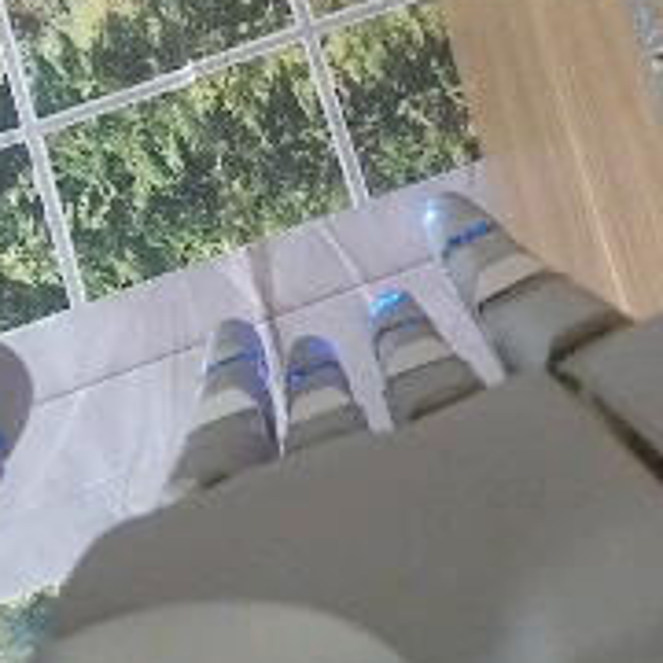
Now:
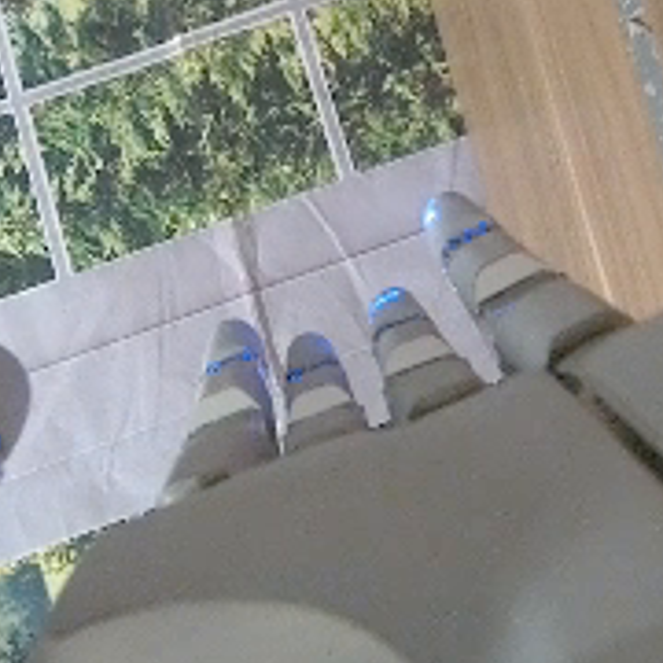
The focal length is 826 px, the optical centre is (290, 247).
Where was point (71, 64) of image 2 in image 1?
[84, 92]
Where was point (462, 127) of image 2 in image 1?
[476, 151]
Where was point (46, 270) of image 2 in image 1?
[60, 299]
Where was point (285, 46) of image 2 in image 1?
[298, 71]
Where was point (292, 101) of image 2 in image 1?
[307, 127]
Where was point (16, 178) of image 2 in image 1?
[30, 207]
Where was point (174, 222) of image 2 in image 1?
[188, 250]
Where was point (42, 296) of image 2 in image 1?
[55, 325]
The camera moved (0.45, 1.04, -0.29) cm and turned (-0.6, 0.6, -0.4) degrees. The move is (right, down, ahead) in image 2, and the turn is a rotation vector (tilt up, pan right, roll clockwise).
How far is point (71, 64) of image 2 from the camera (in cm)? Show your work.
Same point in image 1: (84, 92)
Lens distortion: small, but non-square pixels can throw off triangulation
Estimated depth ≈ 55.6 cm
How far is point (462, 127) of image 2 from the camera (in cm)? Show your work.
Same point in image 1: (476, 151)
Lens distortion: small, but non-square pixels can throw off triangulation
Estimated depth ≈ 55.2 cm
